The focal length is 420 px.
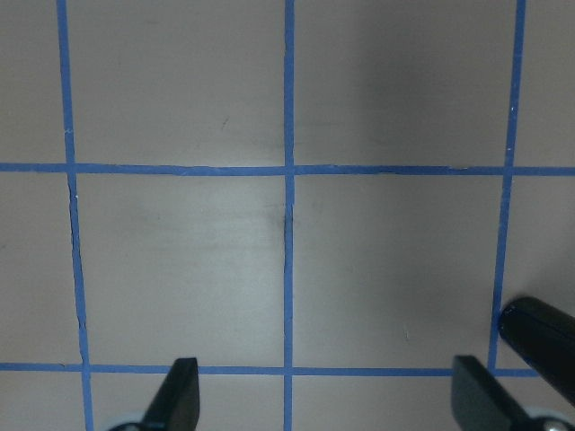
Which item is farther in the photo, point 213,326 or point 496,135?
point 213,326

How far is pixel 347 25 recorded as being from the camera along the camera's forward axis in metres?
0.436

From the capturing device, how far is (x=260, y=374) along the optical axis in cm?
49.6

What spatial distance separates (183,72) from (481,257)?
0.388 meters

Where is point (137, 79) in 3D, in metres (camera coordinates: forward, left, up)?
(0.446, 0.165, 0.146)

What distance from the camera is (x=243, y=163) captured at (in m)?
0.459

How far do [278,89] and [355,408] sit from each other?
384mm

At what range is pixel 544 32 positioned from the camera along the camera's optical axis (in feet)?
1.430

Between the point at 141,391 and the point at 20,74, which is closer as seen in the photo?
the point at 20,74

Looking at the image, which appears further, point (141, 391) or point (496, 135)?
point (141, 391)

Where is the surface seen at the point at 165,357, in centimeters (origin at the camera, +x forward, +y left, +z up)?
(49.3, 14.9, -17.0)

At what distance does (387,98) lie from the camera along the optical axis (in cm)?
44.7

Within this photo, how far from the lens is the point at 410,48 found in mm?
439

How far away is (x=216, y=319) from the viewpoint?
48.6 centimetres

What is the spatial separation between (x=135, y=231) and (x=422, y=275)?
1.087 feet

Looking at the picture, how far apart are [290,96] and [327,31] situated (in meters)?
0.077

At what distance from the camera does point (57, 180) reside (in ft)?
1.519
